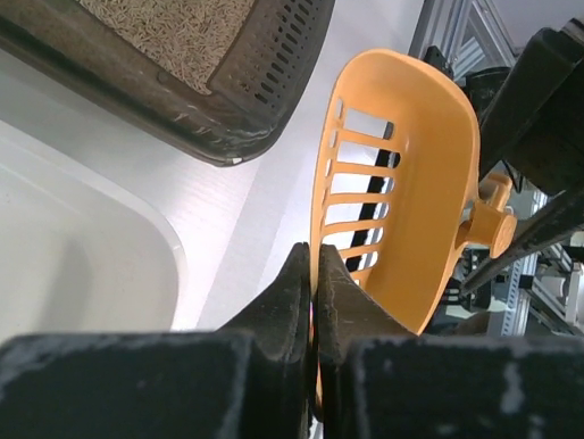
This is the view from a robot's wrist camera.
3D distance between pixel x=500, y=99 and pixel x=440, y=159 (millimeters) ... 50
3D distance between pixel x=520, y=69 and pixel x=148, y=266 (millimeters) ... 242
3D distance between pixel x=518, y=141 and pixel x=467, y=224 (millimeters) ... 64
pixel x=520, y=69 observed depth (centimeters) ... 18.1
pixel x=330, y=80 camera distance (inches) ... 18.9
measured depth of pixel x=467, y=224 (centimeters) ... 19.1
